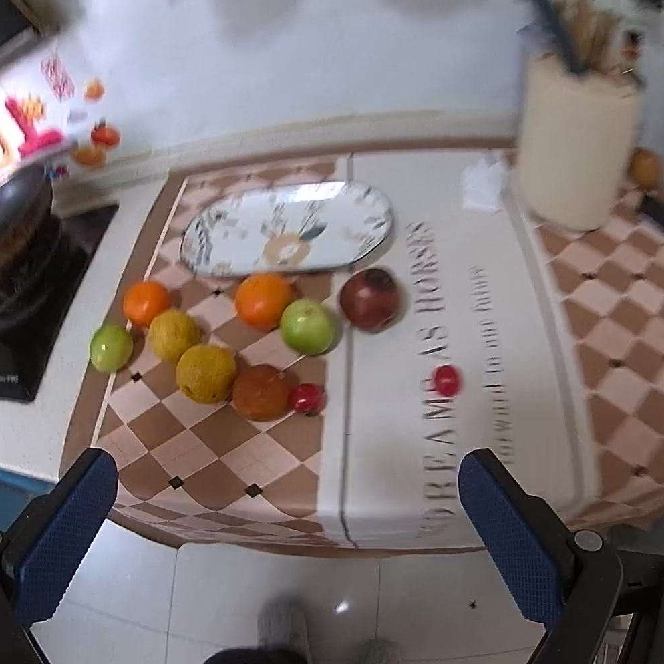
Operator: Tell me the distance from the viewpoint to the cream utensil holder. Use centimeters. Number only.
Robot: 35.4
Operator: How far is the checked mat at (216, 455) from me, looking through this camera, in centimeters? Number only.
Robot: 40.1
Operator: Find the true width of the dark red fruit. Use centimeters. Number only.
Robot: 6.5
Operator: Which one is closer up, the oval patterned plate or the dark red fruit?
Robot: dark red fruit
